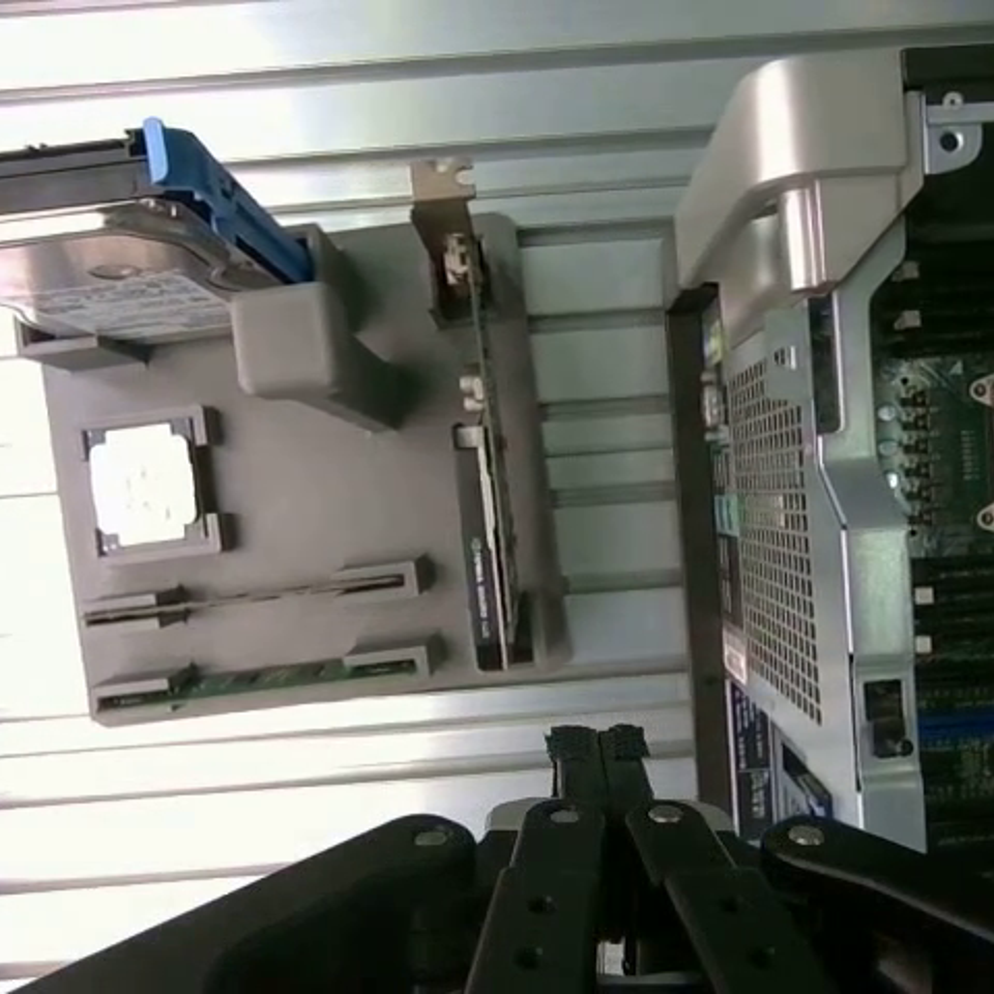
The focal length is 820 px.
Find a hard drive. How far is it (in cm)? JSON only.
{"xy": [125, 239], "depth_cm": 22.8}
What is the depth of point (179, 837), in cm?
37.4
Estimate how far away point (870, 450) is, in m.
0.217
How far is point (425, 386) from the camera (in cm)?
36.1
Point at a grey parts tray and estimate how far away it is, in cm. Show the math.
Location: (307, 578)
Edge pixels: (62, 504), (538, 443)
Span in pixels = sqrt((538 - 62)**2 + (504 - 443)**2) = 480 px
Actual span ~ 21.4 cm
Distance = focal length * actual span / span in pixels = 820 * 21.4 / 480 = 36.6 cm
